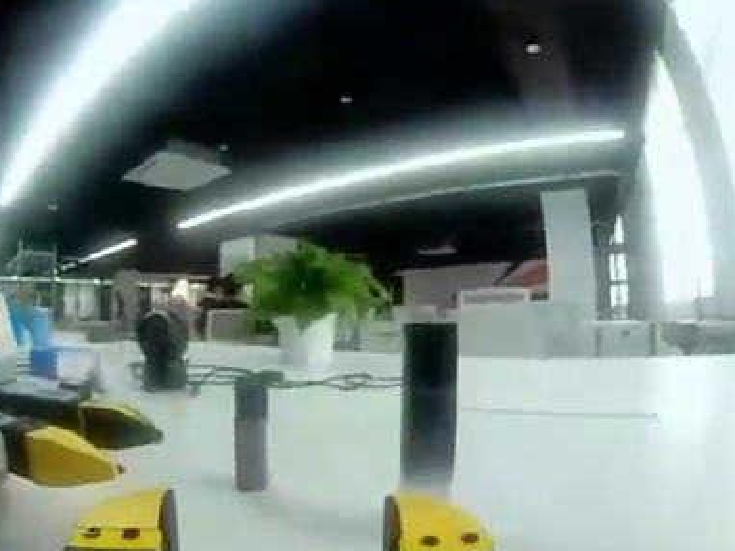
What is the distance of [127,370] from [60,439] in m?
0.775

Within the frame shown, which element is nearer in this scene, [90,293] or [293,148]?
[293,148]

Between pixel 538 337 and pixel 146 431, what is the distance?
1473mm

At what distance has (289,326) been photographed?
3.212 feet

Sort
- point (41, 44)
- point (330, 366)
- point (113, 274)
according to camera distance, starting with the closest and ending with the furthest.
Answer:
point (330, 366) → point (41, 44) → point (113, 274)

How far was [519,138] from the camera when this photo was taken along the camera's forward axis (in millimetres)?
3564

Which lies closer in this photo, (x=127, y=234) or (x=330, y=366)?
(x=330, y=366)

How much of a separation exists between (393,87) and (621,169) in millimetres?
3048

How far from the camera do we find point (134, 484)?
0.808 ft

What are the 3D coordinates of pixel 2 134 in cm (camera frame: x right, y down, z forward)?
(-315.9, -137.9, 235.1)

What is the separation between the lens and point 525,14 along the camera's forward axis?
2.065 metres

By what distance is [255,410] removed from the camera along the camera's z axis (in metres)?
0.263

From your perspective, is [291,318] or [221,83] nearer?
[291,318]

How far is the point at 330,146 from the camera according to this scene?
3.824 m

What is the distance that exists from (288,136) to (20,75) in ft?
8.016

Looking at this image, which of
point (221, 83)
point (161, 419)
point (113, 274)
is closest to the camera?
point (161, 419)

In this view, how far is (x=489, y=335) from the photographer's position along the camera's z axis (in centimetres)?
155.3

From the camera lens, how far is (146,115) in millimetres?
2864

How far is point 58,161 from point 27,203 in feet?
4.284

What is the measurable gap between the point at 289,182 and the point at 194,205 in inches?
52.39

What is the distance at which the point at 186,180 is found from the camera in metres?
4.002

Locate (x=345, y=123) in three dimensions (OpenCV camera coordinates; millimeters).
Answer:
(-160, -1363, 3449)

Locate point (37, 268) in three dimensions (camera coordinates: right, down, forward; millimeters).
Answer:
(-4278, -169, 4011)
